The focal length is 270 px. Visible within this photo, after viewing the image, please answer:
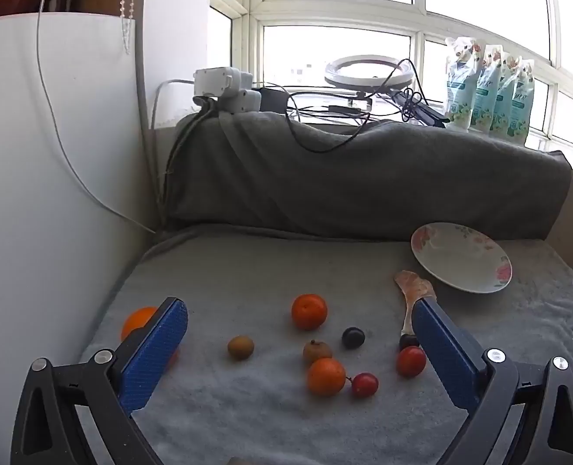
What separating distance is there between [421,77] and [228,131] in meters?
0.99

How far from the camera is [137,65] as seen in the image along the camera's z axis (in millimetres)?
323

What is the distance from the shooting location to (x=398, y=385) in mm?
218

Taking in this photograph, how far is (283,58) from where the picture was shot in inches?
38.27

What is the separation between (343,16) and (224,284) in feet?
3.44

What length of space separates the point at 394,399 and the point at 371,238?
0.28 meters

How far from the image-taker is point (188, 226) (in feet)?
1.49

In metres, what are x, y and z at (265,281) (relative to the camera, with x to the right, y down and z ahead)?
(-0.029, 0.067, 0.360)

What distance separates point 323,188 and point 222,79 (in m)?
0.23

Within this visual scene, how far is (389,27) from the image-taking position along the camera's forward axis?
79.5 centimetres

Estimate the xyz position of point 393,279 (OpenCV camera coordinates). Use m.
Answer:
(0.150, 0.068, 0.354)

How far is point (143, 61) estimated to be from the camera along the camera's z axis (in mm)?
323

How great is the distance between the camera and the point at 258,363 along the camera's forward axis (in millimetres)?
253

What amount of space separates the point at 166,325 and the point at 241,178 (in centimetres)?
33.6

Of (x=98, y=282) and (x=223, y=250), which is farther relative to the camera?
(x=223, y=250)

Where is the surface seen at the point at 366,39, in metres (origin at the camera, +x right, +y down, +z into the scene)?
(0.328, -0.812, 0.878)

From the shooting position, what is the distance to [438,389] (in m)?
0.20

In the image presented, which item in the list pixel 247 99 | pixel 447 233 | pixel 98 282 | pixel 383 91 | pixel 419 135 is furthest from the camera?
pixel 383 91

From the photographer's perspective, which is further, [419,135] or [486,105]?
[486,105]

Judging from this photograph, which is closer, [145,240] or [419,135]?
[419,135]

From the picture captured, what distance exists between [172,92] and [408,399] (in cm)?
58.5

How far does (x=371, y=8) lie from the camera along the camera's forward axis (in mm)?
741

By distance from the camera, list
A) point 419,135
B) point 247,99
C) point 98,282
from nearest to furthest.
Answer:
point 98,282, point 419,135, point 247,99
